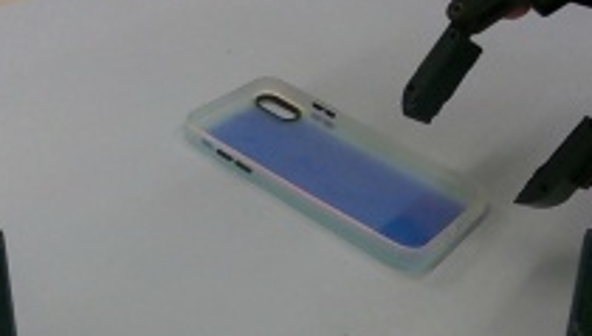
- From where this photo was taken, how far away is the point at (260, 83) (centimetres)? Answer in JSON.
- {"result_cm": 38.5}
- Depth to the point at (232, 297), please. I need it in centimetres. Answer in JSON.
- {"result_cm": 23.7}
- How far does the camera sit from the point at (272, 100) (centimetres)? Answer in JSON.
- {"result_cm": 36.9}
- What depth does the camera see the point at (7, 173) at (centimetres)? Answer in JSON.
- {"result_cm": 28.1}
